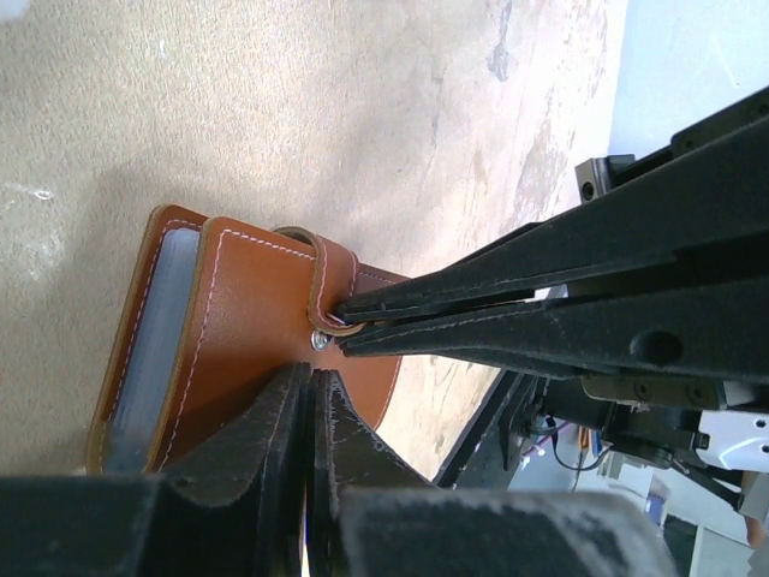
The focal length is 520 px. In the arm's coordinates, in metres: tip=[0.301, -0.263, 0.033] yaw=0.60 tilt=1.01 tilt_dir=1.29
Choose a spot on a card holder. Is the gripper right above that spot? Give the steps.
Card holder: pixel (273, 279)
Where the gripper would land: (234, 350)
Error right in the image ≈ -0.009 m, after correcting for the viewing angle (in raw pixels, the point is right of the landing spot)
Error up in the image ≈ 0.031 m
Image right, in the arm's axes = (cos(yaw), sin(yaw)) = (cos(0.60), sin(0.60)) = (0.825, 0.565)
Image up, in the arm's axes = (-sin(yaw), cos(yaw)) = (-0.565, 0.825)
Move = error right · image right + error up · image up = -0.009 · (0.825, 0.565) + 0.031 · (-0.565, 0.825) = (-0.025, 0.020) m
New position = tip + move = (0.301, -0.263) + (-0.025, 0.020) = (0.276, -0.243) m
Distance to move = √((-0.025)² + 0.020²) = 0.032 m
Lined up (within 0.02 m)? 0.032 ≥ 0.02, so no
